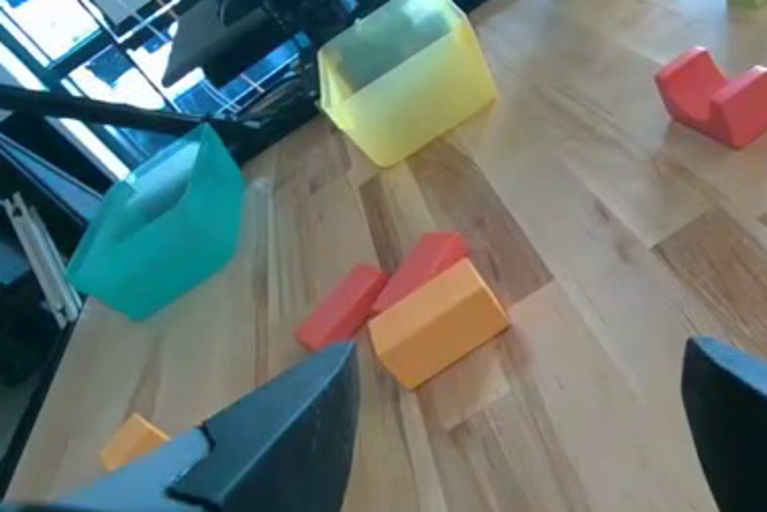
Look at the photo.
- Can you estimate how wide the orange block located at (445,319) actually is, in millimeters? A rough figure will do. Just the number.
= 39
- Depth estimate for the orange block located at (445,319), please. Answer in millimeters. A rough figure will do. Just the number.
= 313
